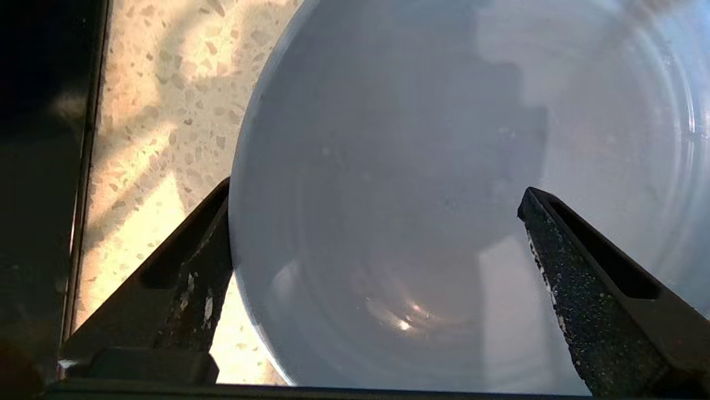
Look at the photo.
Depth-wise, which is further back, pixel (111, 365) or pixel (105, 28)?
pixel (105, 28)

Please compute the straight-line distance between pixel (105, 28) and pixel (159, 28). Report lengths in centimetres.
1.6 cm

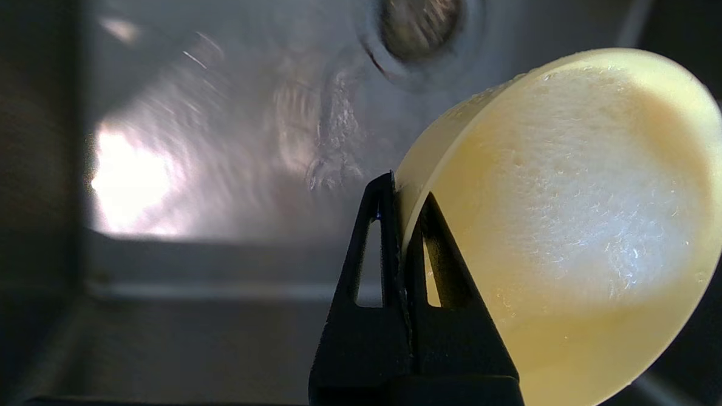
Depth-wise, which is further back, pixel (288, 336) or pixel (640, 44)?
pixel (640, 44)

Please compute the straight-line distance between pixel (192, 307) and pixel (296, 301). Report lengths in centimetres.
9.0 cm

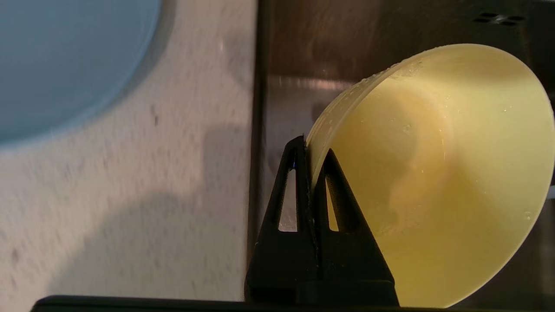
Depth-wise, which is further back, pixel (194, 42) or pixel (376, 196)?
pixel (194, 42)

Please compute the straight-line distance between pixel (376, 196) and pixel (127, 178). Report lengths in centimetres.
16.3 cm

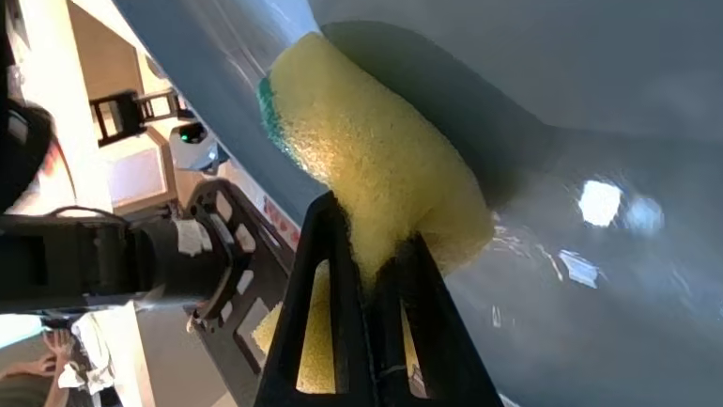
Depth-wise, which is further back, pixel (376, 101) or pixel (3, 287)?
pixel (3, 287)

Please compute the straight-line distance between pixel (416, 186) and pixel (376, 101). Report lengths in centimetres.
1.9 cm

